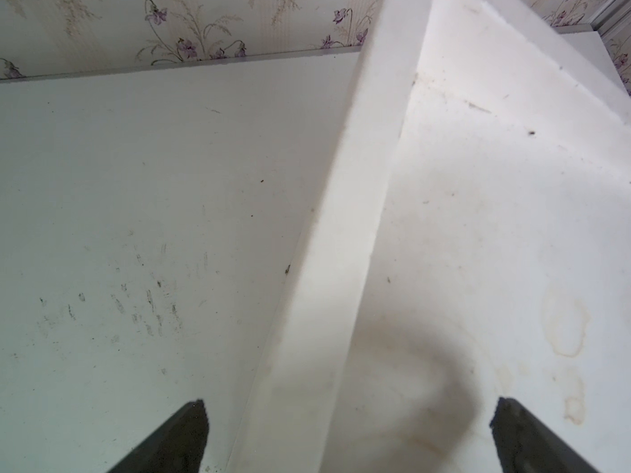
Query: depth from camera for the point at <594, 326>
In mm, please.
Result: 119 mm
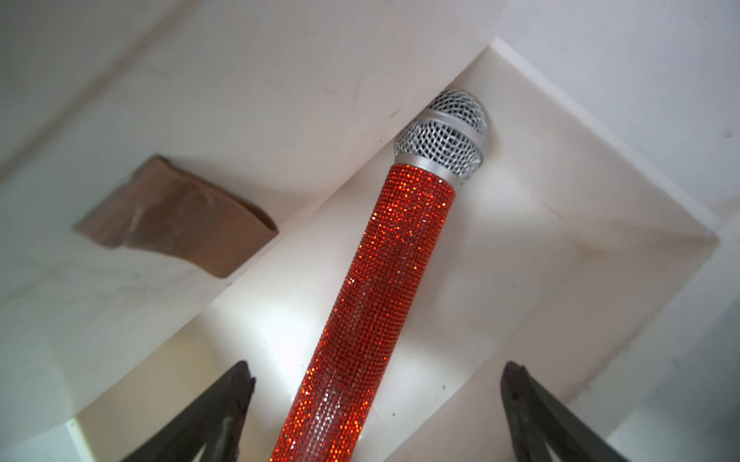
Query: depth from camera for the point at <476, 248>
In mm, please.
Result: 171 mm
